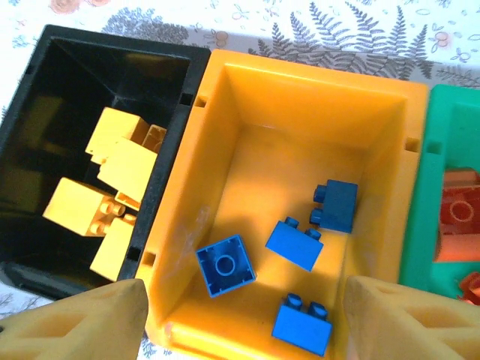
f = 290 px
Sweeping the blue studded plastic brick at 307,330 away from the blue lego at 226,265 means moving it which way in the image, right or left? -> right
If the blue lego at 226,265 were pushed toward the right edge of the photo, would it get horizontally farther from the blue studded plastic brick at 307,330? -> no
